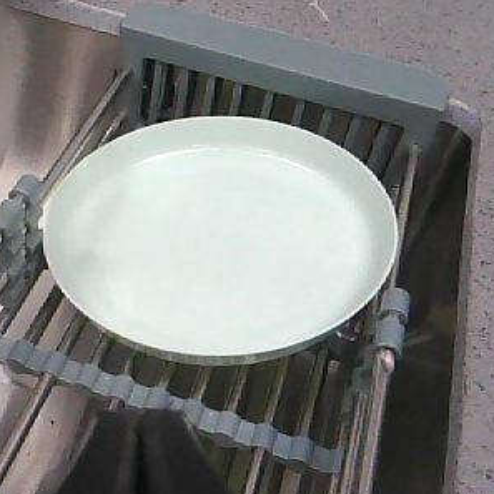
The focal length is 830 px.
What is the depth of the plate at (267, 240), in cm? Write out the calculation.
True size ~ 17.0 cm
Edge pixels: (44, 240), (396, 240)
Size in the image = 396 - 44 = 352 px
Depth = focal length * true size / size in the image = 830 * 17.0 / 352 = 40.1 cm
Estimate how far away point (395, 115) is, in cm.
45.3
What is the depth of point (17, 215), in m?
0.376
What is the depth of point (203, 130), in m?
0.477
